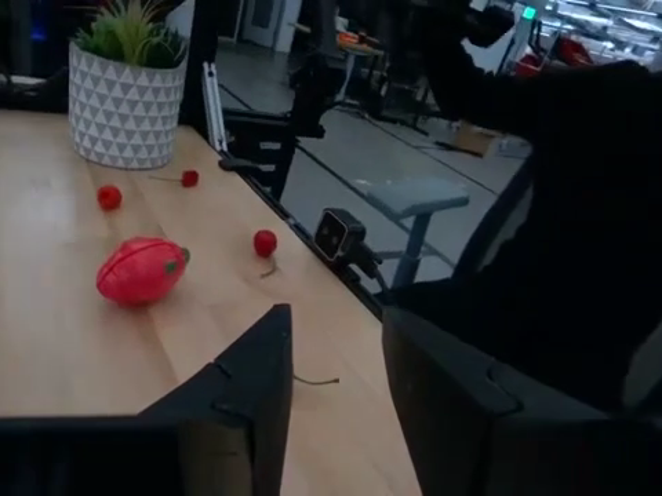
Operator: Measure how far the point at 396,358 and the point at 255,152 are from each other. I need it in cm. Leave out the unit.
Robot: 80.5
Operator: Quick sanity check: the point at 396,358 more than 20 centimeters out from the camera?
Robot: No.
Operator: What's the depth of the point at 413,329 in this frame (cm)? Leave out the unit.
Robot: 9.2
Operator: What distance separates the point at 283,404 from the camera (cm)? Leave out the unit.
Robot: 8.5
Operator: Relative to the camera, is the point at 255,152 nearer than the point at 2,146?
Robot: No.
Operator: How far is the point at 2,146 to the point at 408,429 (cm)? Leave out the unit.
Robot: 59.9
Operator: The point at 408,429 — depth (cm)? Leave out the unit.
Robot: 9.1
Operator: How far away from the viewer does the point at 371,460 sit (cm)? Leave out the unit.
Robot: 28.4
